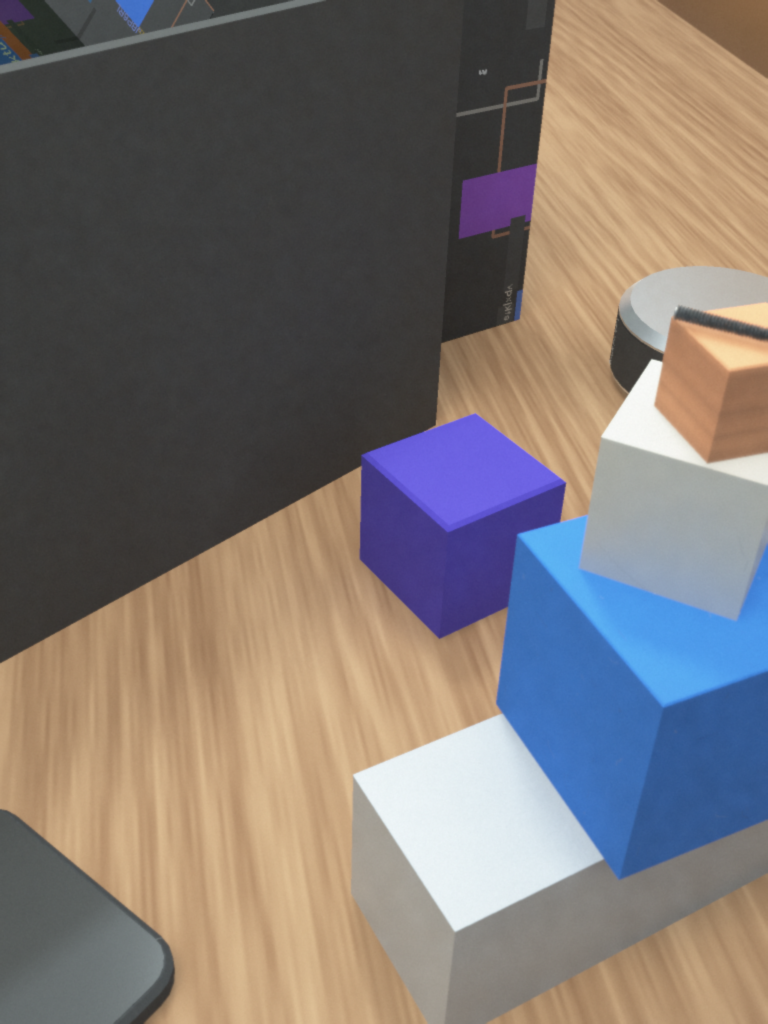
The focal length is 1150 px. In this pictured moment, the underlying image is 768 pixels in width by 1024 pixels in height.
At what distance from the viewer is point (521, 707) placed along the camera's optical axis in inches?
10.59

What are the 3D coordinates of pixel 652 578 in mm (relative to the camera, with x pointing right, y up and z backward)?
(54, -13, -233)

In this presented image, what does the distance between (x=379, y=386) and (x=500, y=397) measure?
0.247 feet

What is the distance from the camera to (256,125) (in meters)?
0.33

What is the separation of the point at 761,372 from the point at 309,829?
174 mm

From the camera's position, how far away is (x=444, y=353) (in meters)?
0.51

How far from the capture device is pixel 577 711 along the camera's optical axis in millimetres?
243

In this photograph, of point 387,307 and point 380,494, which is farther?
point 387,307

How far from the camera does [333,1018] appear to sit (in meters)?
0.27

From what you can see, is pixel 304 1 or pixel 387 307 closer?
pixel 304 1

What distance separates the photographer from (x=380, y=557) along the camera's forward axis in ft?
1.25

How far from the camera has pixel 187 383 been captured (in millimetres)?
355

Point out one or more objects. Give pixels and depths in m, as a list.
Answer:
- block [636,702]: 0.220 m
- cube [717,386]: 0.206 m

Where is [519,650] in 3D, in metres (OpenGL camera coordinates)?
(0.031, -0.032, -0.263)

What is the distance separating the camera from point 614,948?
280 mm

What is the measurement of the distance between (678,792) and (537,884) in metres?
0.04

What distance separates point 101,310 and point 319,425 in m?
0.11

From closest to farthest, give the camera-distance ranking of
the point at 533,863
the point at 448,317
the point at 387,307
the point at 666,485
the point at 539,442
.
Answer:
the point at 666,485 < the point at 533,863 < the point at 387,307 < the point at 539,442 < the point at 448,317
